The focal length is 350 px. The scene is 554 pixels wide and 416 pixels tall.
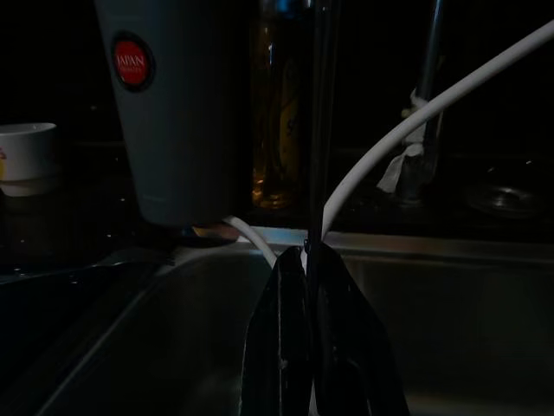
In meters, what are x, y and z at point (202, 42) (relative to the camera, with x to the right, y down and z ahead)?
(-0.061, -0.134, 0.295)

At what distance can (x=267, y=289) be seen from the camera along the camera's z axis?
3.29 inches

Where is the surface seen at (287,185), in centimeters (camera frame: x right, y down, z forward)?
(1.3, -2.0, 39.6)

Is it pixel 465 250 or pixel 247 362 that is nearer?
pixel 247 362

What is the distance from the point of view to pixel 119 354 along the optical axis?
27.1 centimetres

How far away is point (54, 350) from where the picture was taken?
223 mm

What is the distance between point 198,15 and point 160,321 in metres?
0.267

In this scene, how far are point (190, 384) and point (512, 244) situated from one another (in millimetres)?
361

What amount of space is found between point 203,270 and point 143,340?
0.278ft

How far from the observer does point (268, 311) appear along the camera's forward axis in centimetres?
7.5

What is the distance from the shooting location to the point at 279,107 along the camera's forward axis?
35.8cm

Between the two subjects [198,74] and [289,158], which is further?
[289,158]

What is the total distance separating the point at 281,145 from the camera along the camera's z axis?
374 millimetres

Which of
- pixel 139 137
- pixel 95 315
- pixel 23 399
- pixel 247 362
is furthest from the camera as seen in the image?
pixel 139 137

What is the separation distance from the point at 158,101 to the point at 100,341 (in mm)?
197

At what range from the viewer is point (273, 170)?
1.265 feet

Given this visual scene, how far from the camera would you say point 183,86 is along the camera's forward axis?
0.988 feet
